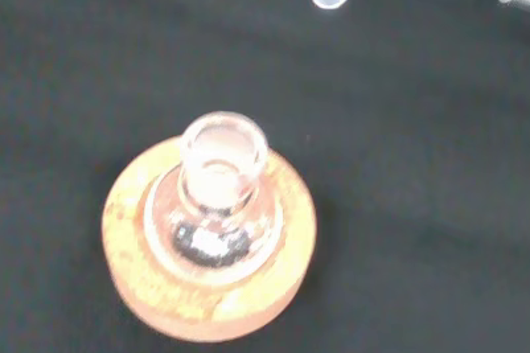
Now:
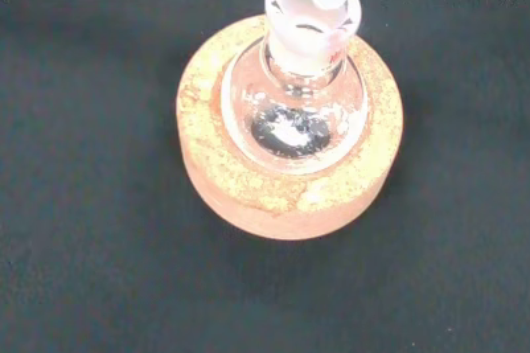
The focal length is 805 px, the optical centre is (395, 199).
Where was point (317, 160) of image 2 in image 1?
[234, 271]
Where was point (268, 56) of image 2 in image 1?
[185, 185]
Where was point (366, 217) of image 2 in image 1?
[283, 316]
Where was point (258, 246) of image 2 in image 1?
[178, 347]
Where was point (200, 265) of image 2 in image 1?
out of view
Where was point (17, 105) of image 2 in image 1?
out of view
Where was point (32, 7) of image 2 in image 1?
out of view
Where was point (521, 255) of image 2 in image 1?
out of view
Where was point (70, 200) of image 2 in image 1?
[2, 305]
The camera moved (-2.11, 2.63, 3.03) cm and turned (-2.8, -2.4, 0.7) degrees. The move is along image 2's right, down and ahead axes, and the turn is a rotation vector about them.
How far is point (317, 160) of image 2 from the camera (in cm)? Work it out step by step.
Same point in image 1: (234, 271)
Lens distortion: small
Corrected for the turn = (234, 271) rotated by (2.8, 2.4, -0.7) degrees = (270, 233)
Disparity in y = 233 - 160 = 73 px
Pixels from centre = 233 - 199 = 34 px
Depth = (focal length * move down - pixels from centre * move ahead) / disparity = (805 * 2.63 - 34 * 3.03) / 73 = (2117.15 - 103.02) / 73 = 2014.13 / 73 = 27.6 cm
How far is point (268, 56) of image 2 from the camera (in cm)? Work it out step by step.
Same point in image 1: (185, 185)
Lens distortion: small
Corrected for the turn = (185, 185) rotated by (2.8, 2.4, -0.7) degrees = (220, 148)
Disparity in y = 148 - 56 = 92 px
Pixels from centre = 148 - 199 = -51 px
Depth = (focal length * move down - pixels from centre * move ahead) / disparity = (805 * 2.63 - (-51) * 3.03) / 92 = (2117.15 - (-154.53)) / 92 = 2271.68 / 92 = 24.7 cm
